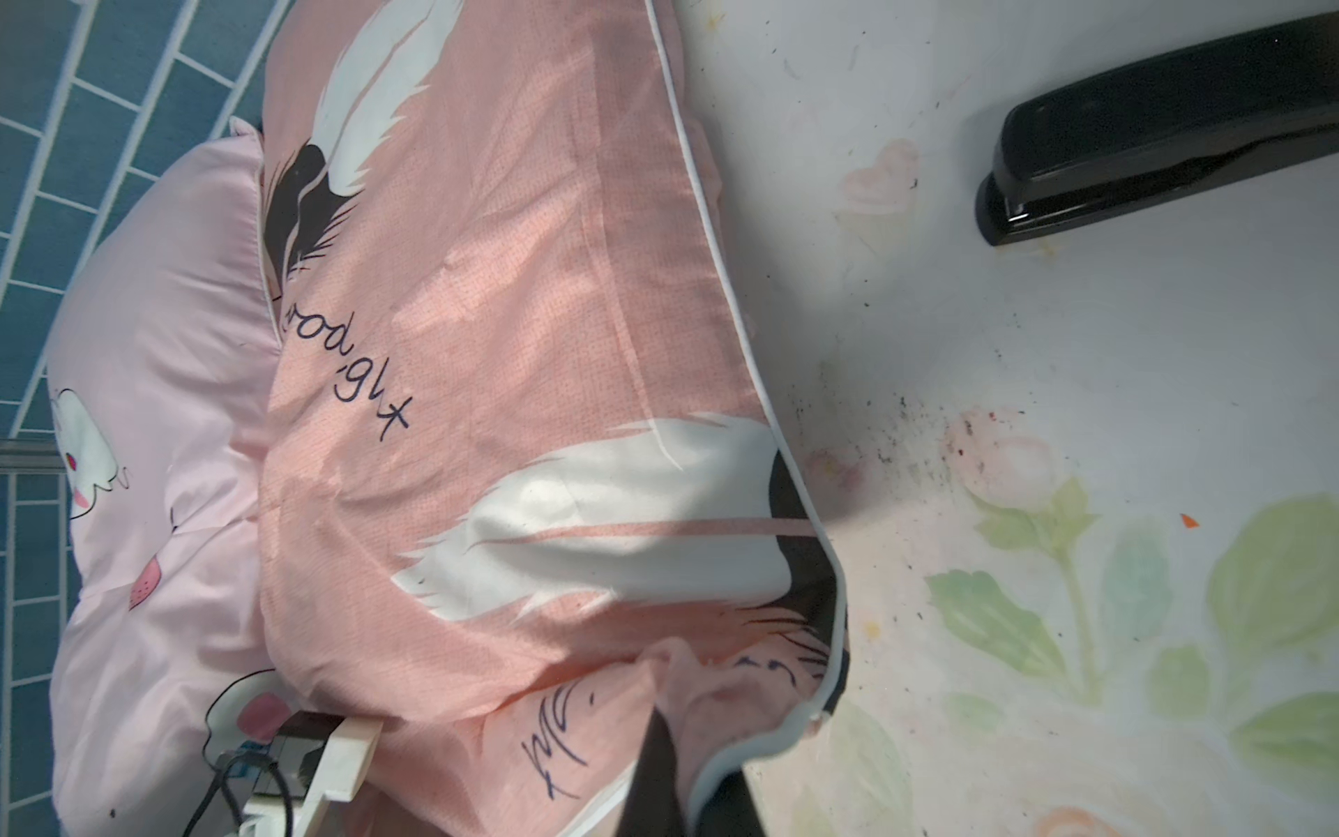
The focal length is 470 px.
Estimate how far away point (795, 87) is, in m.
0.251
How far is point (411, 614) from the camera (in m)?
0.222
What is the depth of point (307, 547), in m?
0.264
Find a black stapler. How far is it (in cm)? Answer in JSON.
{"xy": [1220, 111], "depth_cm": 14.3}
